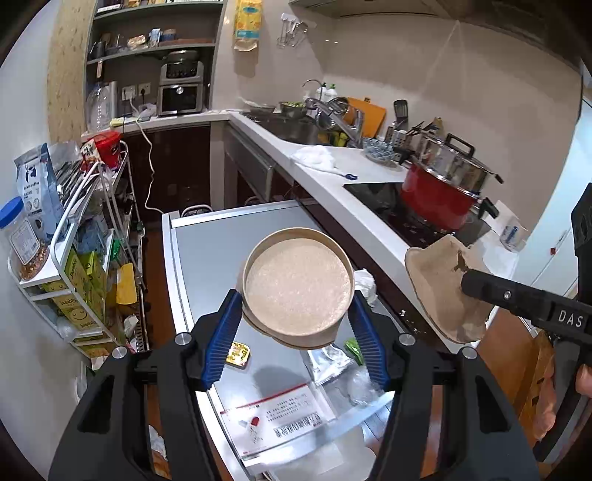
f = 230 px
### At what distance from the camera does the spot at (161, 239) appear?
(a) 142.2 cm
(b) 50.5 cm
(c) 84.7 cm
a

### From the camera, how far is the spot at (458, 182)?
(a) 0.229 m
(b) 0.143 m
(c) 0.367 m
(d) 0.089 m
c

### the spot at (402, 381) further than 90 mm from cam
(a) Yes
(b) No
b

